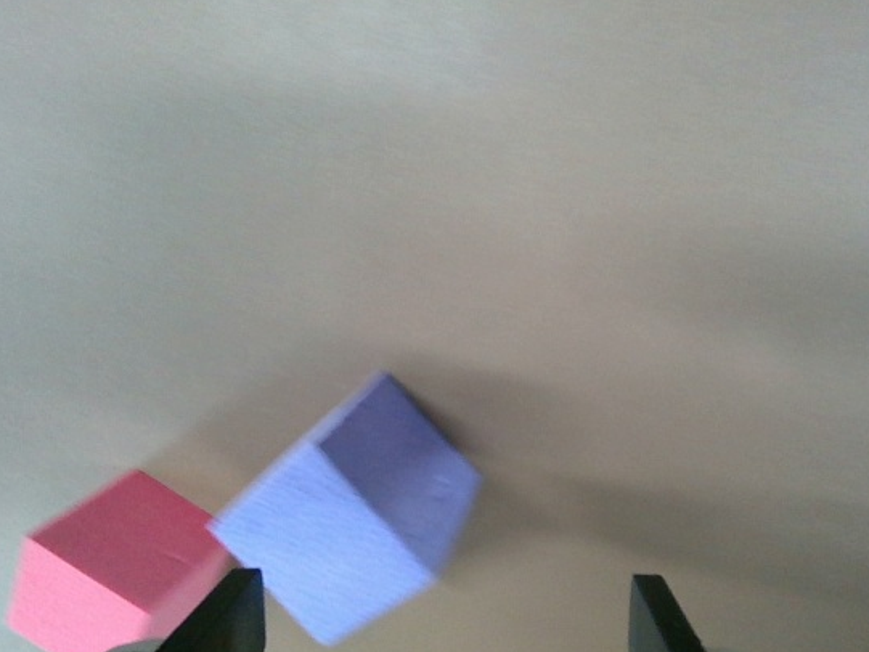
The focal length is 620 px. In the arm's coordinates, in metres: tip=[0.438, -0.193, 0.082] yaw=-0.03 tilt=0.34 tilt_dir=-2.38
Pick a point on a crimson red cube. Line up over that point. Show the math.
Crimson red cube: pixel (114, 572)
Where the gripper would land: (514, 455)
Offset right in the picture: about -0.162 m
Offset up in the picture: about -0.048 m
Picture right, in the arm's axes = (cos(yaw), sin(yaw)) = (cos(-0.03), sin(-0.03)) = (1.000, -0.030)
Picture up, in the arm's axes = (-sin(yaw), cos(yaw)) = (0.030, 1.000)
Move = offset right * picture right + offset up * picture up = -0.162 * (1.000, -0.030) + (-0.048) * (0.030, 1.000) = (-0.163, -0.043) m
Goal = tip + move = (0.438, -0.193) + (-0.163, -0.043) = (0.275, -0.236) m
Distance to move = sqrt((-0.163)^2 + (-0.043)^2) = 0.169 m
Lined up to begin with (within 0.02 m)? 0.169 >= 0.02, so no
